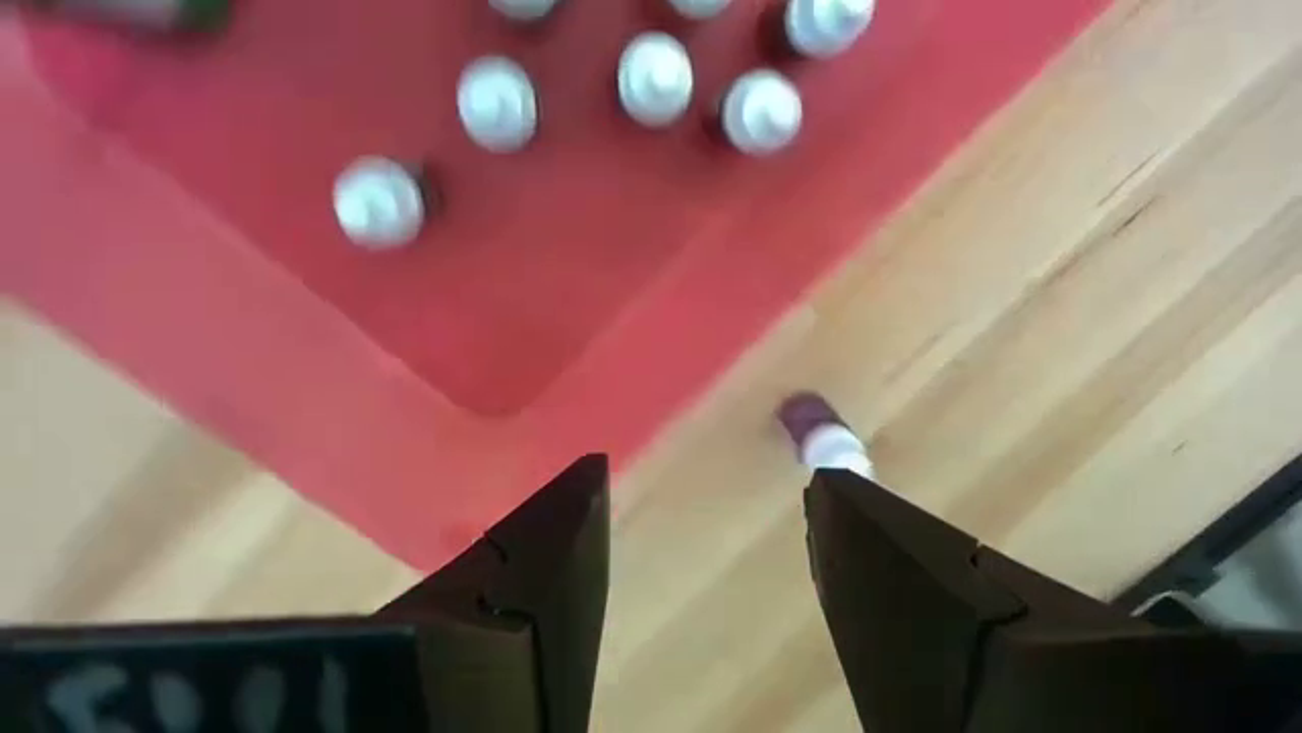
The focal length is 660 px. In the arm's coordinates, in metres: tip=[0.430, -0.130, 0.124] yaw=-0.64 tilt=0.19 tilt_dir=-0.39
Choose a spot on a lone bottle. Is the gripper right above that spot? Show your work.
Lone bottle: at (822, 432)
Spot straight below the gripper: (628, 331)
Offset right in the image ≈ 0.061 m
Offset up in the image ≈ -0.032 m
Image right, in the arm's axes = (cos(yaw), sin(yaw)) = (cos(-0.64), sin(-0.64)) = (0.802, -0.597)
Image up, in the arm's axes = (-sin(yaw), cos(yaw)) = (0.597, 0.802)
Move = offset right · image right + offset up · image up = 0.061 · (0.802, -0.597) + (-0.032) · (0.597, 0.802) = (0.030, -0.062) m
Target = tip + move = (0.430, -0.130) + (0.030, -0.062) = (0.460, -0.192) m
Distance to move = √(0.030² + (-0.062)²) = 0.069 m
Lined up (within 0.02 m)? 0.069 ≥ 0.02, so no
